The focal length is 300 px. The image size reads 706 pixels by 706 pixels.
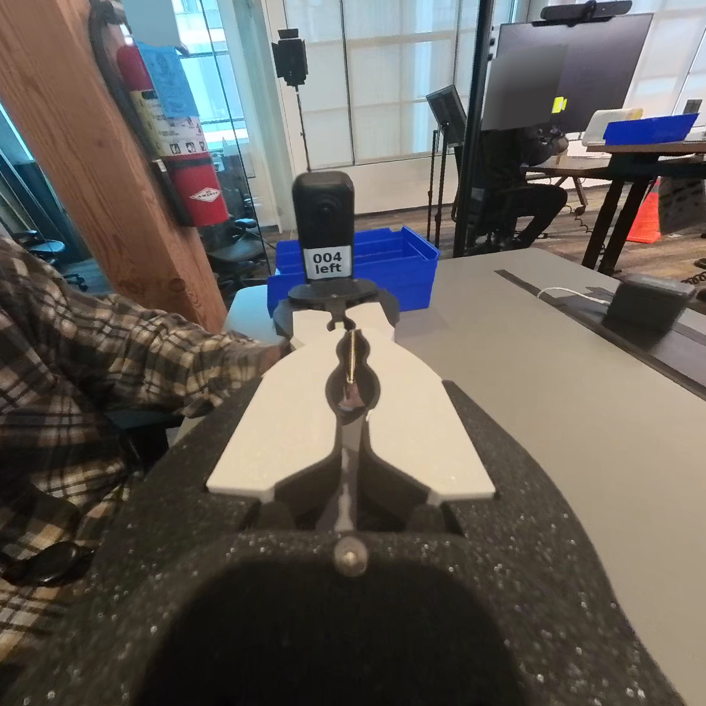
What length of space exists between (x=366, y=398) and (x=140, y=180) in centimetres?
72.7

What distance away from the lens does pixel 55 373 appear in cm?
31.0

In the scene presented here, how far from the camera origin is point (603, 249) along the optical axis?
2196 mm

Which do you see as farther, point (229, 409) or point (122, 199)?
point (122, 199)

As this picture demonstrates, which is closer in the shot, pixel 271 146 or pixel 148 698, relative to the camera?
pixel 148 698

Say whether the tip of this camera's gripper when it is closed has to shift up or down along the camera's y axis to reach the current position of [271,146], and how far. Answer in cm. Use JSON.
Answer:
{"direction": "up", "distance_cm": 276.8}

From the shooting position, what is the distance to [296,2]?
3.525 metres

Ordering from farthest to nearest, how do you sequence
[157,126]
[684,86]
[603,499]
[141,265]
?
[684,86] → [141,265] → [157,126] → [603,499]

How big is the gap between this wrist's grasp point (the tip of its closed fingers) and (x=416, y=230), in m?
4.239

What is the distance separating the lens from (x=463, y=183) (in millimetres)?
1184

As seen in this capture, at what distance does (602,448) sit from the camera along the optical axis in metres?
0.283

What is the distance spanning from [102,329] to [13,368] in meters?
0.098

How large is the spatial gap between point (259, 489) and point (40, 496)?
0.342 meters

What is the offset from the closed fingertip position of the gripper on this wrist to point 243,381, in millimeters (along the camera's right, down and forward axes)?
(-118, 40, 175)

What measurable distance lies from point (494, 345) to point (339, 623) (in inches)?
17.62

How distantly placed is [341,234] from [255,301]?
447 mm

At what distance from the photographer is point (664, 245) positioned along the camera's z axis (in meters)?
2.767

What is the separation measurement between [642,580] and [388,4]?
5.632 meters

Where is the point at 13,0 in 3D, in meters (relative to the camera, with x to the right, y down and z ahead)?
(-0.503, -0.521, 0.438)

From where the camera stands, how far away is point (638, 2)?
12.953 ft

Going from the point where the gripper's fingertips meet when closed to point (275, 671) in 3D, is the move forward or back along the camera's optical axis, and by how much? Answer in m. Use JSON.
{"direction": "back", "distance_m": 0.105}

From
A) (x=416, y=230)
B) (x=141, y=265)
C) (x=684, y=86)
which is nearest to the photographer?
(x=141, y=265)

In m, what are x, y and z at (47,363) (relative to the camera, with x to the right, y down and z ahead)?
(-0.316, 0.010, 0.306)

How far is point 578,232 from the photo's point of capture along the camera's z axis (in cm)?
332.2

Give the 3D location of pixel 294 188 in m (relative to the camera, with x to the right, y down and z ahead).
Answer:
(-0.042, -0.117, 0.210)

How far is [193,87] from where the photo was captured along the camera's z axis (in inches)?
142.64
